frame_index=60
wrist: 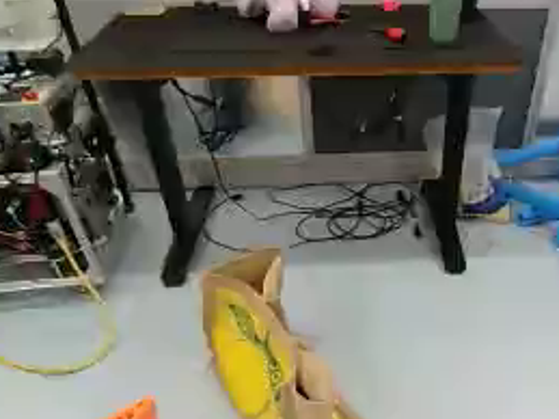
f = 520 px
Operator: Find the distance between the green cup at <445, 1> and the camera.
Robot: 1.32 meters
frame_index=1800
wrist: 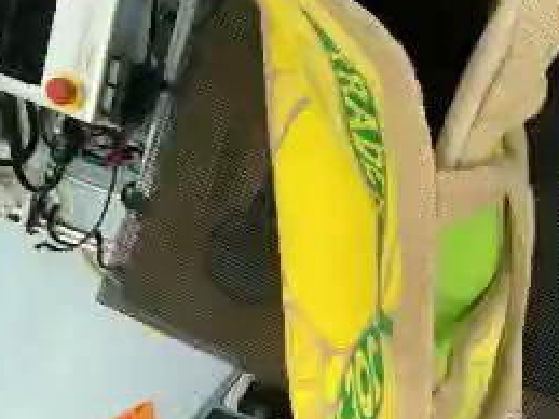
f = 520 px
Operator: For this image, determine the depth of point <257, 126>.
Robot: 0.51 meters
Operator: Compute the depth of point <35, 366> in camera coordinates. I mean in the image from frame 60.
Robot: 1.41 meters
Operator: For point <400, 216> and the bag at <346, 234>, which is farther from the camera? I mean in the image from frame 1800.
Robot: The bag at <346, 234>
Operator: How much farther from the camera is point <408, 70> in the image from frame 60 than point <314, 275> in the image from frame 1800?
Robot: 0.85 meters
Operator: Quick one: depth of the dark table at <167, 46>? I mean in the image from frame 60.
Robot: 1.44 meters
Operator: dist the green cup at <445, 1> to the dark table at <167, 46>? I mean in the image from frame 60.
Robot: 0.70 meters
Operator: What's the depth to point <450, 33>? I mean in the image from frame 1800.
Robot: 0.45 meters
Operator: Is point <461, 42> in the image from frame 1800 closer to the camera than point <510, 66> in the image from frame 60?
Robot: Yes
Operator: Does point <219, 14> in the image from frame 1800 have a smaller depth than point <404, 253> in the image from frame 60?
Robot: Yes
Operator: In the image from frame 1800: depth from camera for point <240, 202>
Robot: 0.52 meters
